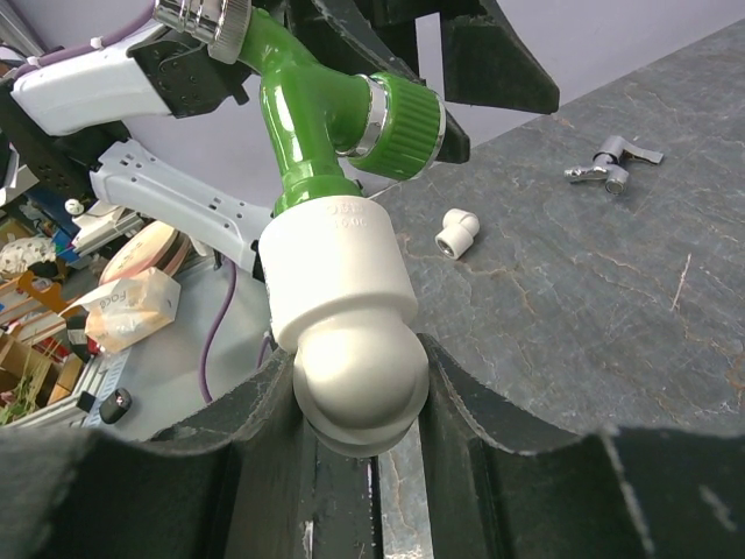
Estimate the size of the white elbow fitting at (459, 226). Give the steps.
Actual span ≈ 5.8 cm
Edge pixels: (446, 254), (467, 212)
Span in the image = √((467 - 446)² + (254 - 212)²) = 47 px
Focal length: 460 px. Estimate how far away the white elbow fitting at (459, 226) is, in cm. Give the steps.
Distance from the camera = focal length × actual span / span in the image = 460 × 5.8 / 47 = 56.8 cm
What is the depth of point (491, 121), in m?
0.737
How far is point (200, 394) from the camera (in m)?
0.628
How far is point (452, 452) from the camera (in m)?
0.082
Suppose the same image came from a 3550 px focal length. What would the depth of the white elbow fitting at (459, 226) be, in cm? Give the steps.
Distance from the camera = focal length × actual span / span in the image = 3550 × 5.8 / 47 = 438.1 cm
